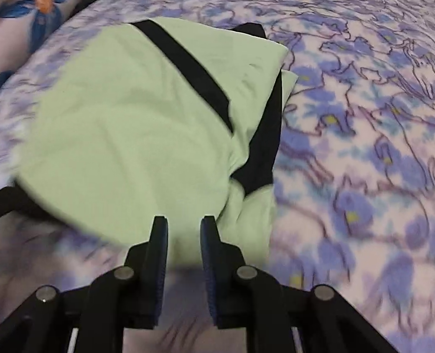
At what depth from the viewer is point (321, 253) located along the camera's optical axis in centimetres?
18.8

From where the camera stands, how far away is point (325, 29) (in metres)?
0.34

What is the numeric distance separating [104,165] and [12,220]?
14.4cm

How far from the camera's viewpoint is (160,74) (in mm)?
266

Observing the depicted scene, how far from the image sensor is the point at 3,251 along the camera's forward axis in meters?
0.20

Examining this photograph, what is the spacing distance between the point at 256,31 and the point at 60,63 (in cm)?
35.9

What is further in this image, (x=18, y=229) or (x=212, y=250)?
(x=18, y=229)

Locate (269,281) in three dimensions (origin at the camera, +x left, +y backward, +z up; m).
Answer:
(-0.017, -0.075, -0.033)

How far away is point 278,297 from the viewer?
0.07m

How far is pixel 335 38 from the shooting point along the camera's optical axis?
323 mm

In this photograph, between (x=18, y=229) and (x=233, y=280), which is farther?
(x=18, y=229)

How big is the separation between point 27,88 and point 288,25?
0.47m

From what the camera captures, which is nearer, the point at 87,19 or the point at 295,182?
the point at 295,182

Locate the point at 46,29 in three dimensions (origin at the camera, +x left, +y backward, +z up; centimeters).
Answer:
(42.8, -46.5, 37.7)

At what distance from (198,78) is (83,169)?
5.86 inches

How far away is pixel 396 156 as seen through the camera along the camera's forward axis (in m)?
0.22

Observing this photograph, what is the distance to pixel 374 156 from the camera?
223 mm

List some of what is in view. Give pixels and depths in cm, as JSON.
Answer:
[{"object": "bed", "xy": [391, 129], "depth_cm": 23.5}]
